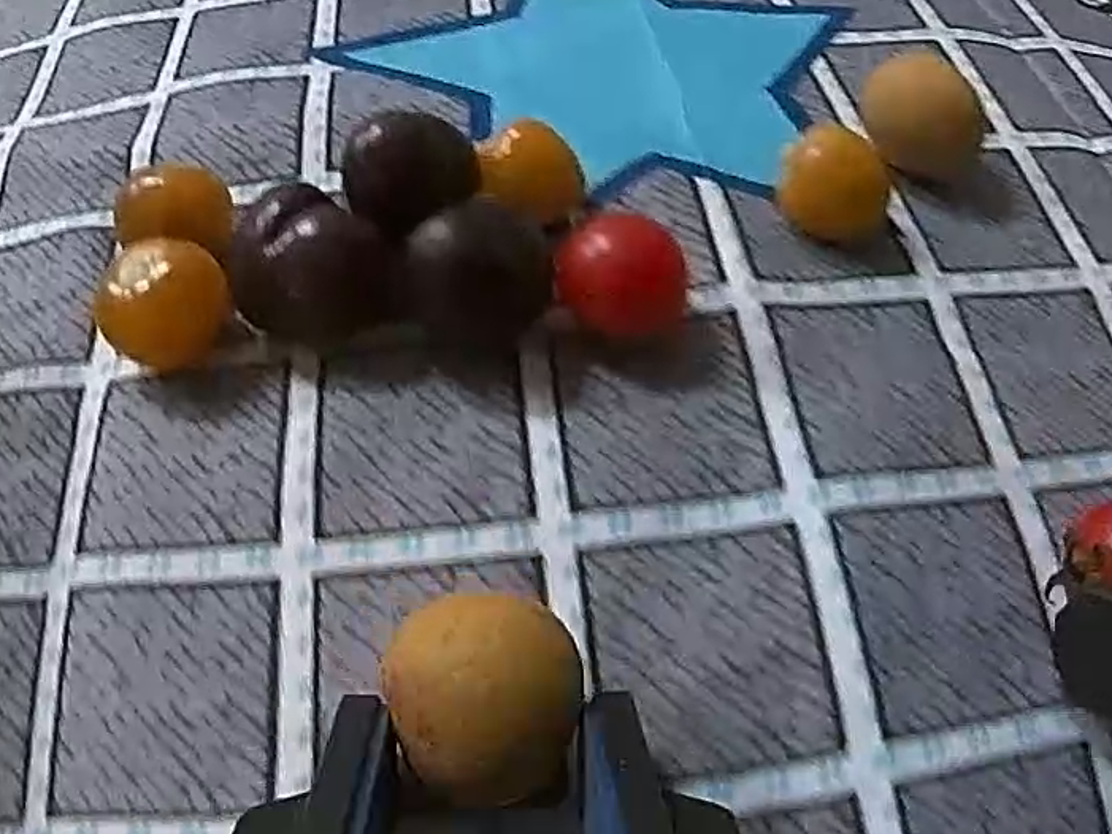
### Which of the tan round fruit @ (481, 673) or the blue star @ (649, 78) could a straight wire from the camera reach using the shorter length?
the tan round fruit

### True or false: from the camera, it is false that the blue star is right of the dark fruit @ (411, 164)?
false

### Tearing strips off a print of this image starting at its top, which of the tan round fruit @ (481, 673) or the blue star is torn away first?
the blue star

### Spin the picture a full turn in its own plane. Which side of the tan round fruit @ (481, 673) is the blue star on then, left or right?
right

